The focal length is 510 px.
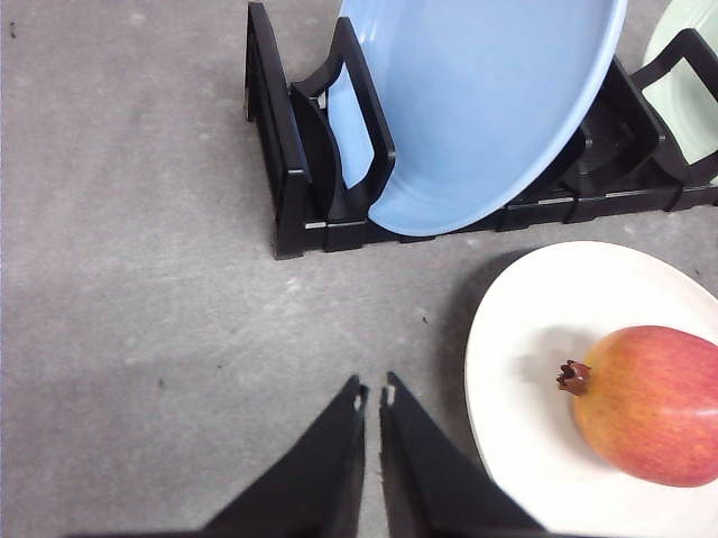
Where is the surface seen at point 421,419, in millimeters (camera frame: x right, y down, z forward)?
(9, 30, 101)

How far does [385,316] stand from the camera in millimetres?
301

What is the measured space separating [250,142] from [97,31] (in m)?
0.136

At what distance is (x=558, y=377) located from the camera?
307mm

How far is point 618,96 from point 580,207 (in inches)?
3.00

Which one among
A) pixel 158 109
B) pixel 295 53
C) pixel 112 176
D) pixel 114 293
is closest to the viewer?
pixel 114 293

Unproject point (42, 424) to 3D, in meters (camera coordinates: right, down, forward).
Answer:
(-0.152, 0.071, 0.234)

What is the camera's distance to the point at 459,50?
0.926ft

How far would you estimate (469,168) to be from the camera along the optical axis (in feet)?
0.894

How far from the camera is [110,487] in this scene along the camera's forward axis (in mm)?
228

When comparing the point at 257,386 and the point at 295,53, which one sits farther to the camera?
the point at 295,53

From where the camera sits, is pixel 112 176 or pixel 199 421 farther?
pixel 112 176

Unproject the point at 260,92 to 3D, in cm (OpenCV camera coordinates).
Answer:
(-6.5, -10.2, 29.7)

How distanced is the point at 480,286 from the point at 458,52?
141 millimetres

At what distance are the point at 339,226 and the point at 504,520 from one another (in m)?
0.236

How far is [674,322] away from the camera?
0.332m

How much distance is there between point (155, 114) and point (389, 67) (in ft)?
0.504

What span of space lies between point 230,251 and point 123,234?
0.190 feet

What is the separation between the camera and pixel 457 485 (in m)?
0.079

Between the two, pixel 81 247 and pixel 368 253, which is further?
pixel 368 253

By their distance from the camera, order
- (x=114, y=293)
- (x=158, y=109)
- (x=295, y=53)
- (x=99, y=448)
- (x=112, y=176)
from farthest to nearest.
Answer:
(x=295, y=53), (x=158, y=109), (x=112, y=176), (x=114, y=293), (x=99, y=448)

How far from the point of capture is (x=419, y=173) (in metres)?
0.304

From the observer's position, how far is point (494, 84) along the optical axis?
10.23 inches
